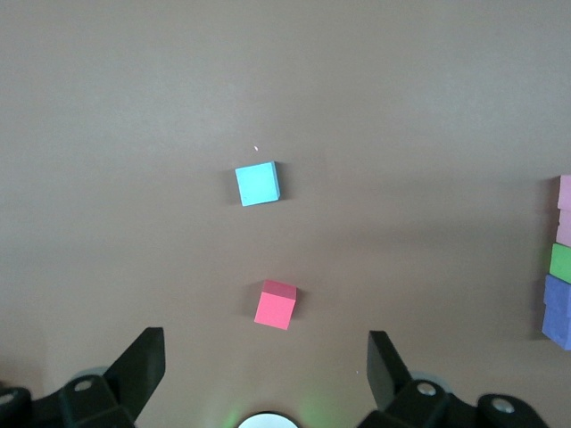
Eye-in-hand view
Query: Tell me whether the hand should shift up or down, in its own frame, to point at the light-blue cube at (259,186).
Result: up
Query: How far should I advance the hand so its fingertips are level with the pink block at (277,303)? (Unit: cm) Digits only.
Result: 42.8
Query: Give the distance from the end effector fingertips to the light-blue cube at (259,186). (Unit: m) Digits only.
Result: 0.410
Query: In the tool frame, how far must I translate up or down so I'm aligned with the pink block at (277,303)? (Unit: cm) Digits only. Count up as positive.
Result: -12.5
